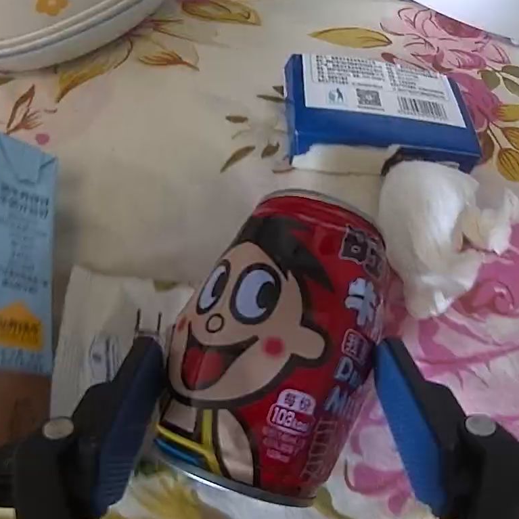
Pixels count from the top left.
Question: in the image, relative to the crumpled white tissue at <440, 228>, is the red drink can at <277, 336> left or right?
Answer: Left.

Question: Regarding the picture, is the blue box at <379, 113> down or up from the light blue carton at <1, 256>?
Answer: Up.

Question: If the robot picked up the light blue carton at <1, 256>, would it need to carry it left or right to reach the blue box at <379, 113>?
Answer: Right.

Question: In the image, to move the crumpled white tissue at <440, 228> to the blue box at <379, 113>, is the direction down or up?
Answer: Up.

